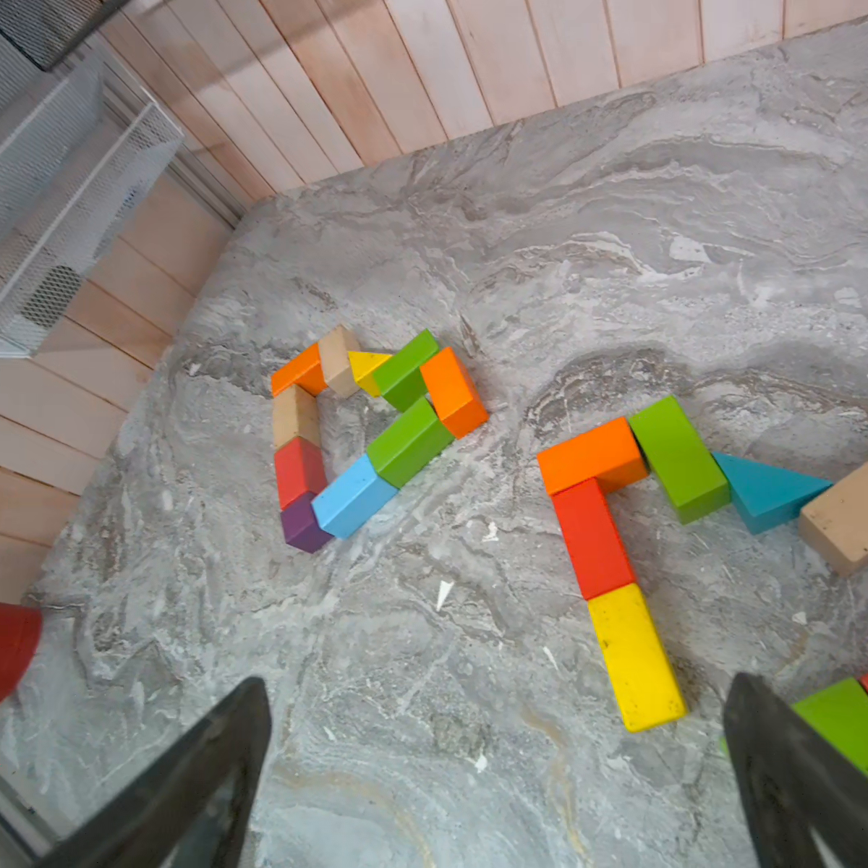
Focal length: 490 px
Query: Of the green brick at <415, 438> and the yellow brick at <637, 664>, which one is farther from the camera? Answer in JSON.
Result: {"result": "green brick"}
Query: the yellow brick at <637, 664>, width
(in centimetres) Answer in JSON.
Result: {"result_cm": 2.9}
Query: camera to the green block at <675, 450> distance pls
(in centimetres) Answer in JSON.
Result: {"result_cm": 27.4}
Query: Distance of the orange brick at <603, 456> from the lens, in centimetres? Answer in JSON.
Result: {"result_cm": 29.2}
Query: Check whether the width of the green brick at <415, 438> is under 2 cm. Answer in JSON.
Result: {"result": false}
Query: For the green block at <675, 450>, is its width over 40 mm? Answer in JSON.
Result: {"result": false}
